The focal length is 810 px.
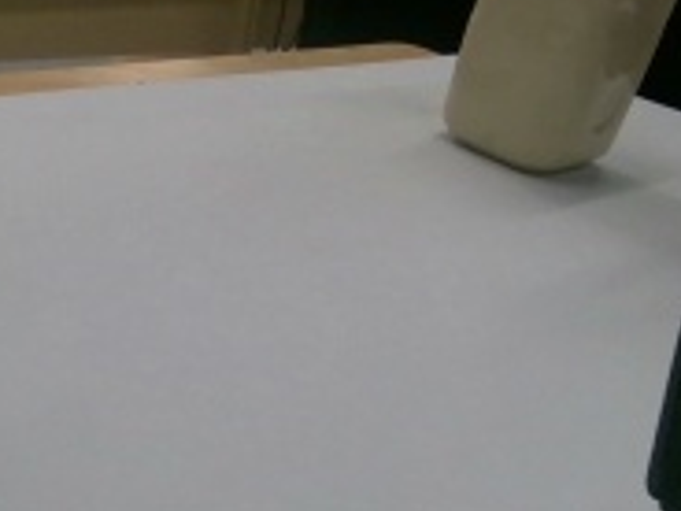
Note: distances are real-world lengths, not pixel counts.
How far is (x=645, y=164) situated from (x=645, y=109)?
0.460 feet

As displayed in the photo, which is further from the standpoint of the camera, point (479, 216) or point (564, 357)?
point (479, 216)

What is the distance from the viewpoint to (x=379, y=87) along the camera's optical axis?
23.35 inches

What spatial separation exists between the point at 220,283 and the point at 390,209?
0.408 ft

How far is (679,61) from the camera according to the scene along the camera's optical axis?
1.133 metres

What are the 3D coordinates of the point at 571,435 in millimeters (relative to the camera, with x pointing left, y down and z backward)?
(-71, 57, -270)

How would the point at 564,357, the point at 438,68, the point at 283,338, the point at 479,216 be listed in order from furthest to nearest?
the point at 438,68 > the point at 479,216 > the point at 564,357 > the point at 283,338

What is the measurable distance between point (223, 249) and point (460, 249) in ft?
0.366

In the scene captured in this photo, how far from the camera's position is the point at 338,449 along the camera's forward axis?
9.20 inches

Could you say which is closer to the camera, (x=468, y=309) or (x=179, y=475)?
(x=179, y=475)

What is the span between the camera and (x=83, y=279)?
28.0cm

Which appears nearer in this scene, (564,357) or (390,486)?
(390,486)

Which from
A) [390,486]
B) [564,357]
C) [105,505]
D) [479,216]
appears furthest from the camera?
[479,216]

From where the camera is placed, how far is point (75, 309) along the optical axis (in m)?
0.263

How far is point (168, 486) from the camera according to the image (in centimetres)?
20.2

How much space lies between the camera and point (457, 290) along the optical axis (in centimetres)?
34.0

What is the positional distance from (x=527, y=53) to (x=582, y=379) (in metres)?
0.223

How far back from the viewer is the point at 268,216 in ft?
1.191

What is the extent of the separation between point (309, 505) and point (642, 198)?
341 millimetres

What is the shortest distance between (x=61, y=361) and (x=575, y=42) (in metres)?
0.328

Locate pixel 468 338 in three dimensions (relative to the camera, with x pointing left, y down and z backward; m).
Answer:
(-0.045, 0.031, -0.308)

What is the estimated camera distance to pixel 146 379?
0.239m

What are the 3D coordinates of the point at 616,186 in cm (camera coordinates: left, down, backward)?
(-15.1, -3.7, -49.9)
